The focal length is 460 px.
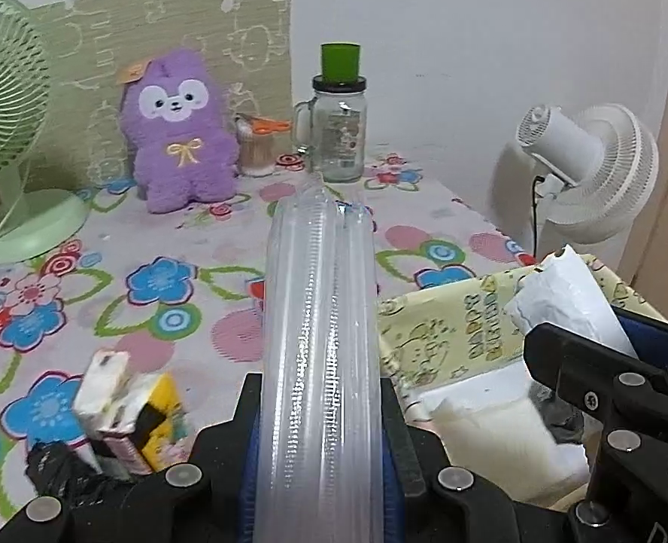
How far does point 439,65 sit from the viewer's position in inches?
29.39

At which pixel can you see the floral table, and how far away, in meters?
[189, 270], 0.452 meters

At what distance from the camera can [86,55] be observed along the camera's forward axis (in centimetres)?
52.8

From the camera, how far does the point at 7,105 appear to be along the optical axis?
1.149 feet

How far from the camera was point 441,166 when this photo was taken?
2.832 ft

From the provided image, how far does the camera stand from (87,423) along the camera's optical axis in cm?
21.5

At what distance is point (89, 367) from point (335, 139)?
17.65 inches

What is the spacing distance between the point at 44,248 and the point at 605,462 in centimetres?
56.9

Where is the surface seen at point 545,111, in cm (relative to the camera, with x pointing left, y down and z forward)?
(-37.4, -27.8, 72.0)

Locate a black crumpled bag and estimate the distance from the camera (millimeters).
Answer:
(68, 477), 224 millimeters

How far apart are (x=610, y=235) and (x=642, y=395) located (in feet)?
2.597

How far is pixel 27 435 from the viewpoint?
0.272 metres

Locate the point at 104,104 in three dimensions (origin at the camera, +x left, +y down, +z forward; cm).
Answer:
(32.7, -24.1, 57.6)

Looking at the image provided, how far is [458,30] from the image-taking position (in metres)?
0.721

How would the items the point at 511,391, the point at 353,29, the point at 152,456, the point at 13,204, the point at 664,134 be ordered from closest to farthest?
the point at 152,456, the point at 511,391, the point at 13,204, the point at 353,29, the point at 664,134

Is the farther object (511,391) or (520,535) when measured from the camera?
(511,391)

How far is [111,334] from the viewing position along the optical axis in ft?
1.215

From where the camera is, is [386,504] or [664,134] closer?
[386,504]

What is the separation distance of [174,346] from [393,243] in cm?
25.8

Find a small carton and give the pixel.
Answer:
[132,413]

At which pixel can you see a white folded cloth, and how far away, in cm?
(497, 413), 26.9 cm
